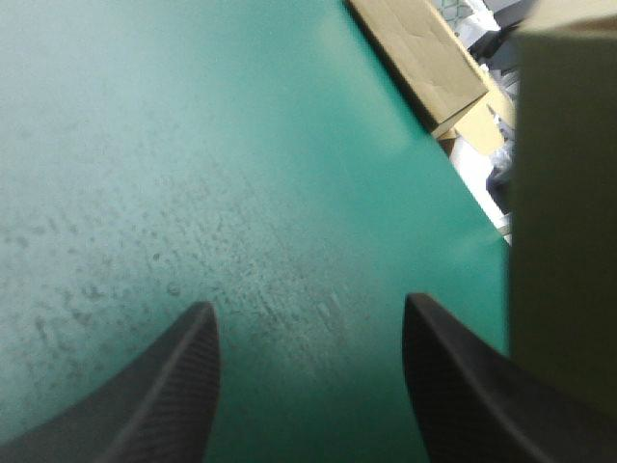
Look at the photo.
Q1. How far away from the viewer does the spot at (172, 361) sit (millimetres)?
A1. 88 millimetres

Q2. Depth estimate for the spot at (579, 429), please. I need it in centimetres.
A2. 6.3 centimetres

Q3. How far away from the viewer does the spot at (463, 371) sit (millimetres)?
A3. 81 millimetres

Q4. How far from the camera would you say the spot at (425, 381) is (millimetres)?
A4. 101 millimetres

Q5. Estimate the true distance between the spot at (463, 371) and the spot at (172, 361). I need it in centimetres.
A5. 5.2 centimetres

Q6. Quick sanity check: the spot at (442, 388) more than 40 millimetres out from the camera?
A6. yep

